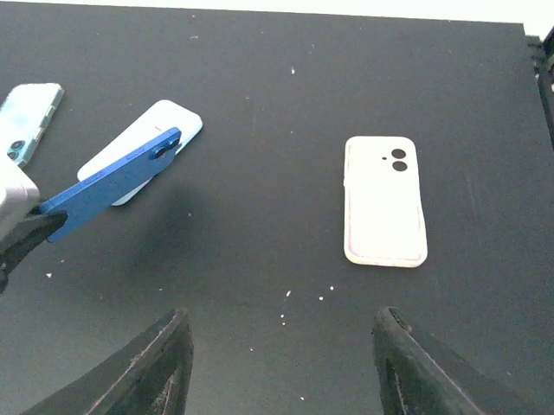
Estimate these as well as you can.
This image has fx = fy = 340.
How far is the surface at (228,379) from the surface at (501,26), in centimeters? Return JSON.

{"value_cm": 57.5}

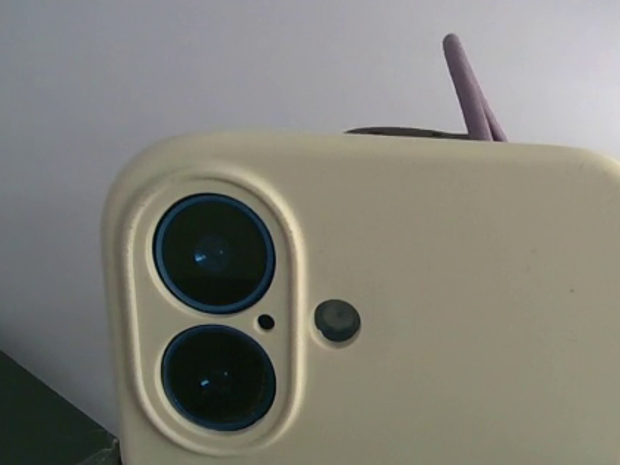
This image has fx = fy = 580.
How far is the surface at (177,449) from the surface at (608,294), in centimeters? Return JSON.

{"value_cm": 6.4}

